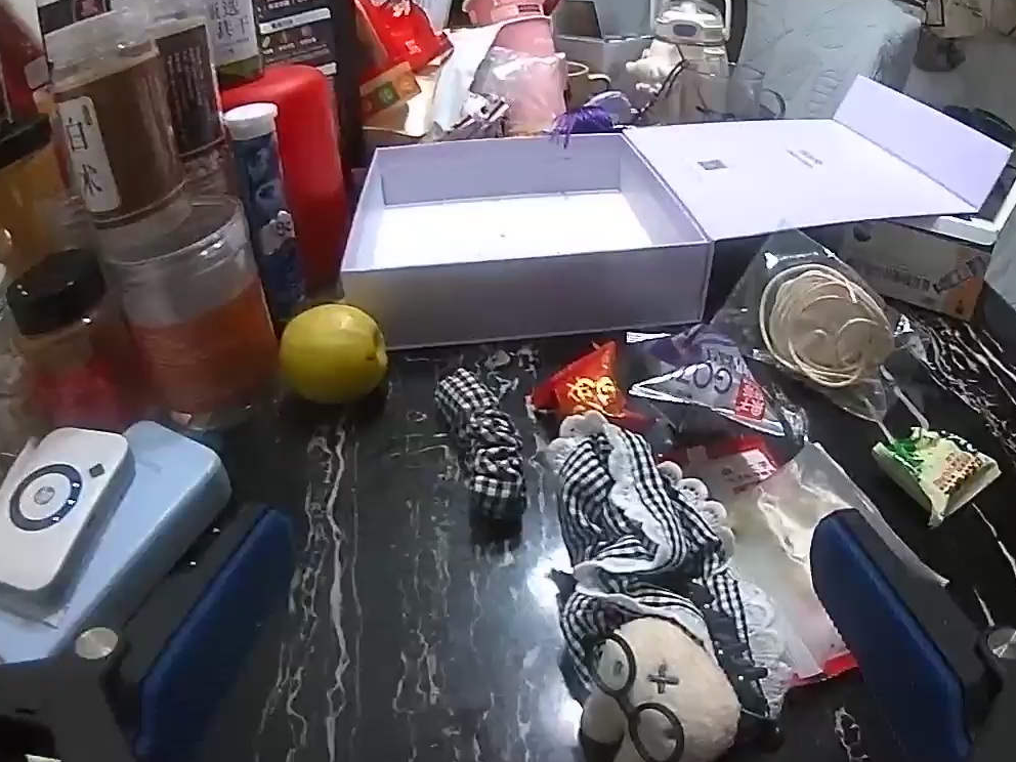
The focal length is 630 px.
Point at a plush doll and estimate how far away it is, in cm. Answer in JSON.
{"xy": [664, 699], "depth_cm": 15.1}
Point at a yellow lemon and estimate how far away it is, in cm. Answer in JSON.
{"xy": [334, 356], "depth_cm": 30.9}
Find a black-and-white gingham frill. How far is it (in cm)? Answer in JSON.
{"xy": [641, 527], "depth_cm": 20.4}
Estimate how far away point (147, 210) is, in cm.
26.4
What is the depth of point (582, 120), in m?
0.546
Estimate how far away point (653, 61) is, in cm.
66.5
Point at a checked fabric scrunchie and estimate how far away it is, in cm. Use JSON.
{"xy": [488, 445], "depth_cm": 27.5}
